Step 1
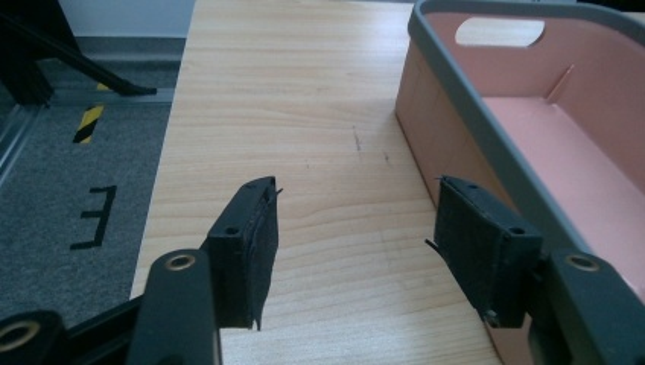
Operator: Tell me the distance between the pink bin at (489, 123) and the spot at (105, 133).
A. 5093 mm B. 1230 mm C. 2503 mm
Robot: B. 1230 mm
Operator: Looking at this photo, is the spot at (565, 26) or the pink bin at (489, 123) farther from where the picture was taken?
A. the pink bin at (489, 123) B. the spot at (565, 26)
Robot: B. the spot at (565, 26)
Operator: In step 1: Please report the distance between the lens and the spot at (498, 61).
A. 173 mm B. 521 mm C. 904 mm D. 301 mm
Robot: D. 301 mm
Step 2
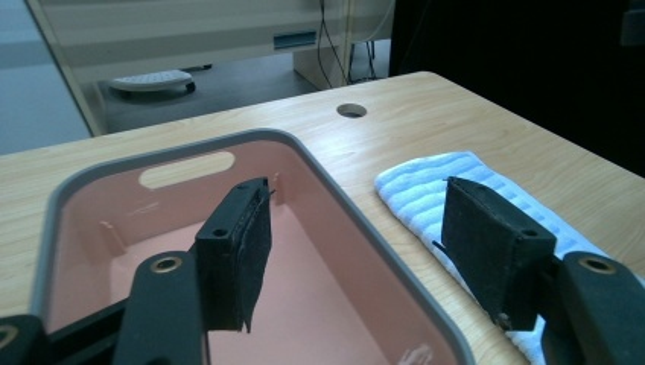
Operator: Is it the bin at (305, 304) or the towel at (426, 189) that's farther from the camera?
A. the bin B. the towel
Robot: B. the towel
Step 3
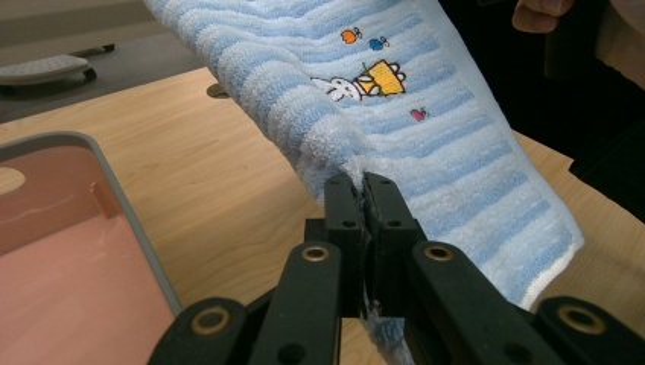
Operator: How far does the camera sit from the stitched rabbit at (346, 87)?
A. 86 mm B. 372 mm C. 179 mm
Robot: C. 179 mm
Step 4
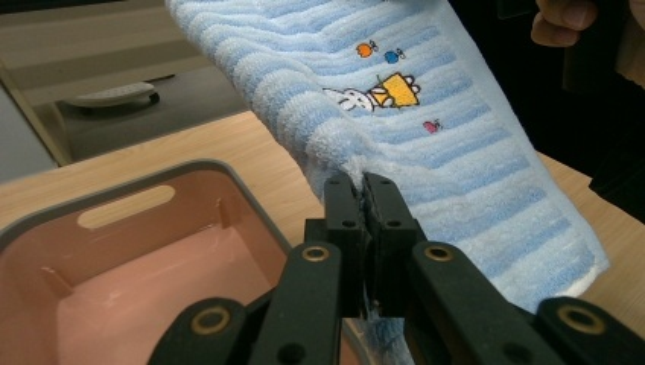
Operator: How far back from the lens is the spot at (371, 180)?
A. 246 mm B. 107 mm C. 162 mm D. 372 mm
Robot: B. 107 mm
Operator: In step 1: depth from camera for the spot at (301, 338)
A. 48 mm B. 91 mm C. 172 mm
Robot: C. 172 mm
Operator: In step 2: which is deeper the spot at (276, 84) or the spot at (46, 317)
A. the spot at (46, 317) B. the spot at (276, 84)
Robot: B. the spot at (276, 84)
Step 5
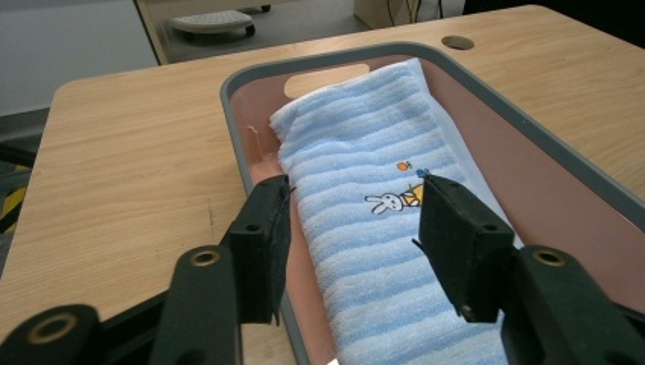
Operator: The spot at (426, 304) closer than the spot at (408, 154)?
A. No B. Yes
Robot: B. Yes
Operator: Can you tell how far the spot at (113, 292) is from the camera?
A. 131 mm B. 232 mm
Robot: B. 232 mm
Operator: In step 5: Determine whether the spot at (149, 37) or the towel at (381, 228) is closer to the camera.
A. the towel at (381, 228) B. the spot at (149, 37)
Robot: A. the towel at (381, 228)
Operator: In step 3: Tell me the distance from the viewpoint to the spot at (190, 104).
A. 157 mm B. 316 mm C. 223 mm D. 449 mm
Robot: D. 449 mm
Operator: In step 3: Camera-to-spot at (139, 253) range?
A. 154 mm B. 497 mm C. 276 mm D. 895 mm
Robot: C. 276 mm
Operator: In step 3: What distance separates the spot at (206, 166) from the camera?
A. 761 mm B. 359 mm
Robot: B. 359 mm
